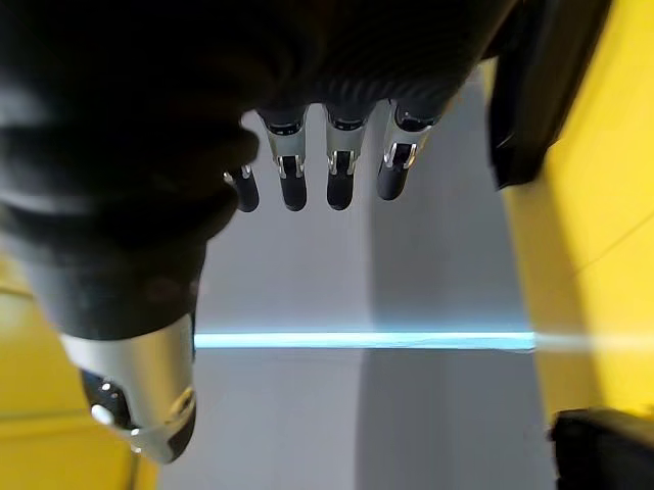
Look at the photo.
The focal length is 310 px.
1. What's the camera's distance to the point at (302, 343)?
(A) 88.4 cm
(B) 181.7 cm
A
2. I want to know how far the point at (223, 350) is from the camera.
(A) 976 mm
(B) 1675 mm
A
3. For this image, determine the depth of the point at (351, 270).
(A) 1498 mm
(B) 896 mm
B
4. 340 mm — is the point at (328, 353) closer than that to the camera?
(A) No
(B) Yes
A
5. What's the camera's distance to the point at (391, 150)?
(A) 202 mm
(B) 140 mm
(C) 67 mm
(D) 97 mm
B
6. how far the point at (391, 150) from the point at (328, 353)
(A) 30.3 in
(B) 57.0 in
A
